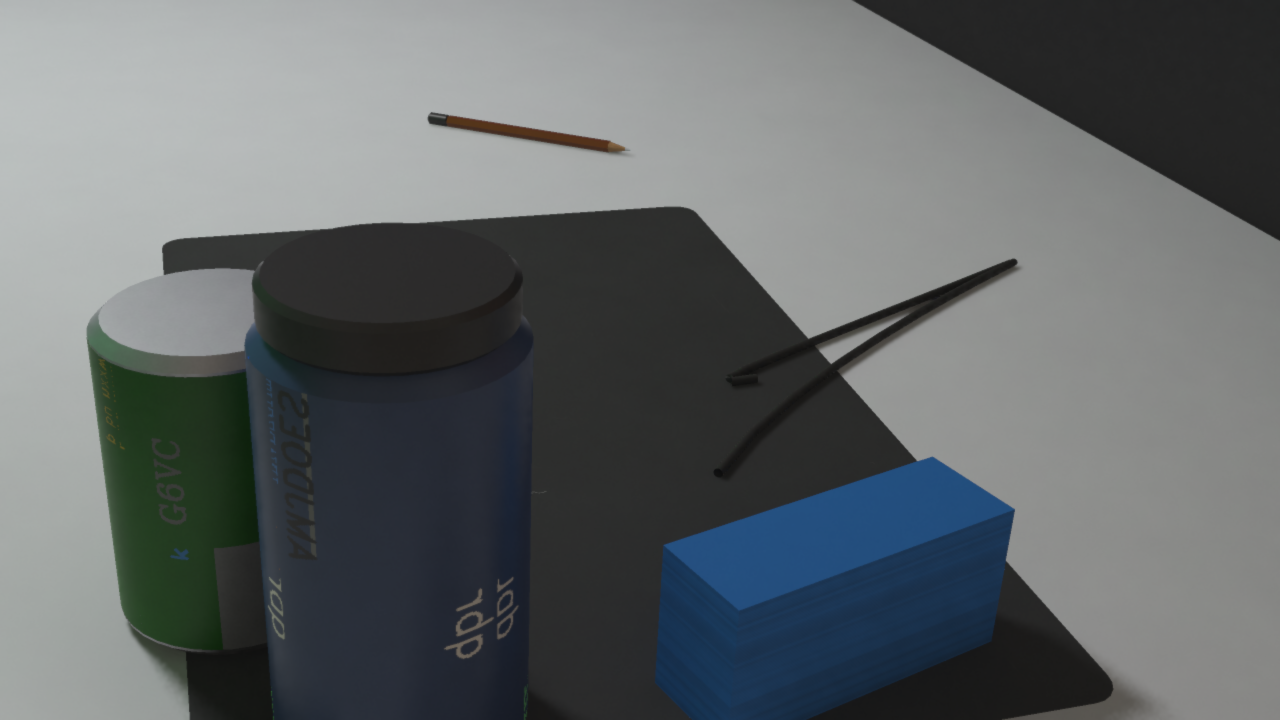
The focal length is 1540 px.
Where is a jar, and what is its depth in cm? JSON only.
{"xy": [393, 474], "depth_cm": 39.6}
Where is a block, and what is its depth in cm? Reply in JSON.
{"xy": [830, 595], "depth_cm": 47.1}
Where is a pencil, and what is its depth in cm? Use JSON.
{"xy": [525, 133], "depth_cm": 99.0}
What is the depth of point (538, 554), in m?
0.567
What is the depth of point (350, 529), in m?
0.404
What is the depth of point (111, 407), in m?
0.470
